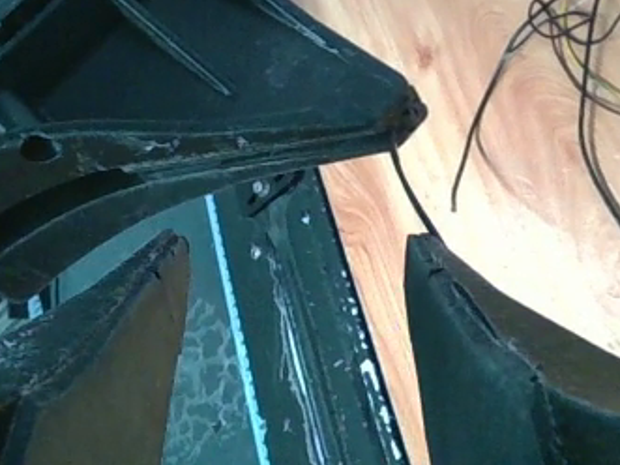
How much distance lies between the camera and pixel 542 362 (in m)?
0.084

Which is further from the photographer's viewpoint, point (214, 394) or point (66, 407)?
point (214, 394)

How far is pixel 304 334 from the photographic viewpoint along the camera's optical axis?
0.530 metres

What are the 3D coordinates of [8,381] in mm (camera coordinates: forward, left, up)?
(76, 31, -15)

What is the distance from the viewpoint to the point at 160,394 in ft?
0.409

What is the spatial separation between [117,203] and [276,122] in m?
0.053

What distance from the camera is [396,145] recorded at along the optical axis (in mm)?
156

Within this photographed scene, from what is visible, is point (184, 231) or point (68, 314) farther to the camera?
point (184, 231)

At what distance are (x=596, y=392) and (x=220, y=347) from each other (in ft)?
1.784

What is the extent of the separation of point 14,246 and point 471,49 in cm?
33.6

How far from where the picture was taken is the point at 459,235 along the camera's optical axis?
43.8cm

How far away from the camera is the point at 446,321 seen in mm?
111

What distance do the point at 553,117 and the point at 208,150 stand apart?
291 mm

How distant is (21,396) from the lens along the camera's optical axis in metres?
0.070

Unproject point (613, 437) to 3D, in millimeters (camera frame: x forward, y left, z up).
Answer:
(54, -22, -14)

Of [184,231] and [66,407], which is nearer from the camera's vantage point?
[66,407]

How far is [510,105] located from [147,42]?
0.295 m

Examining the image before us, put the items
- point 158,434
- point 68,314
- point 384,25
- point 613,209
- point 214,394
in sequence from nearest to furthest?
point 68,314
point 158,434
point 613,209
point 384,25
point 214,394

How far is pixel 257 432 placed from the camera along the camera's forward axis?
0.556m

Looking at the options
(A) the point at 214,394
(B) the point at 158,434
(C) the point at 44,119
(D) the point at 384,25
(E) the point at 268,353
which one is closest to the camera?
(B) the point at 158,434

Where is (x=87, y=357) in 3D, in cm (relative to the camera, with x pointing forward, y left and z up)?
(8.6, 2.6, -1.4)

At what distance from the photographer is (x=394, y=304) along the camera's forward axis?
0.471 metres

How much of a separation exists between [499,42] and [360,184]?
13.5 cm
